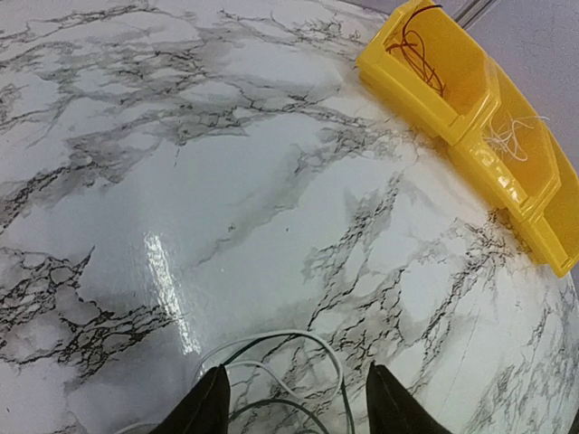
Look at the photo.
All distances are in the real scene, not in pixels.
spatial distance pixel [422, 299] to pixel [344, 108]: 166mm
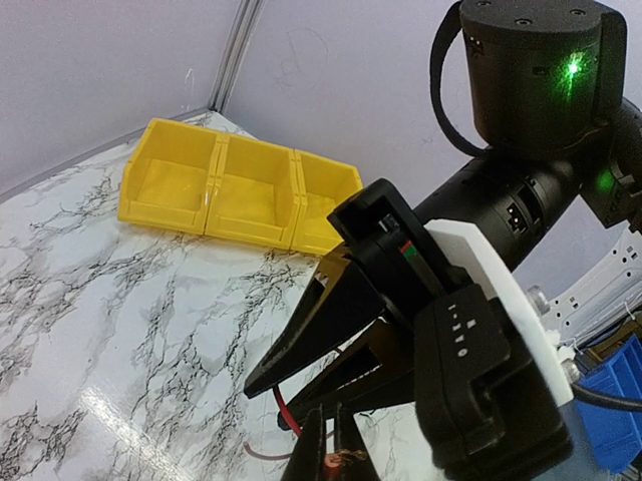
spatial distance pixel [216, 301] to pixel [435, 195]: 322mm
